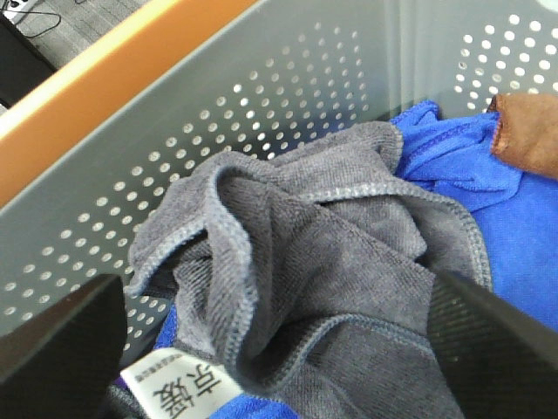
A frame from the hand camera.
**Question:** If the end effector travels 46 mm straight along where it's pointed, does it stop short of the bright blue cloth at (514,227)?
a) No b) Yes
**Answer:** b) Yes

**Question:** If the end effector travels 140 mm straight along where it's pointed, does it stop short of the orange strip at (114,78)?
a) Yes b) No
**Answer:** b) No

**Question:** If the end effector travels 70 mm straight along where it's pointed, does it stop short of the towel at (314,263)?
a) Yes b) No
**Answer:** b) No

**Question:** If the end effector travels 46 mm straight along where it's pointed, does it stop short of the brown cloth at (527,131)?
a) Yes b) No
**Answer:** a) Yes

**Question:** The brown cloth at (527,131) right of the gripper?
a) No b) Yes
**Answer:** b) Yes

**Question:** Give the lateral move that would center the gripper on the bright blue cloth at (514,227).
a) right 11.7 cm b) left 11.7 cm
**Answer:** a) right 11.7 cm

